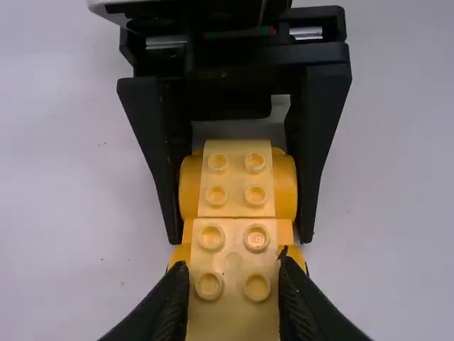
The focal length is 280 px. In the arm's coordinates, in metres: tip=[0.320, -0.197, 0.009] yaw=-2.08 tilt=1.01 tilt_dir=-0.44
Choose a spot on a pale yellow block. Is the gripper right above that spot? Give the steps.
Pale yellow block: pixel (234, 312)
Spot straight below the gripper: (235, 275)
Error right in the picture ≈ 0.000 m
Error up in the picture ≈ -0.012 m
Picture right, in the arm's axes = (cos(yaw), sin(yaw)) = (cos(-2.08), sin(-2.08)) = (-0.487, -0.873)
Picture up, in the arm's axes = (-sin(yaw), cos(yaw)) = (0.873, -0.487)
Move = error right · picture right + error up · picture up = 0.000 · (-0.487, -0.873) + (-0.012) · (0.873, -0.487) = (-0.010, 0.006) m
Target = tip + move = (0.320, -0.197) + (-0.010, 0.006) = (0.310, -0.191) m
Length of the move = √((-0.010)² + 0.006²) = 0.012 m
Lined up (within 0.02 m)? 0.012 < 0.02, so yes
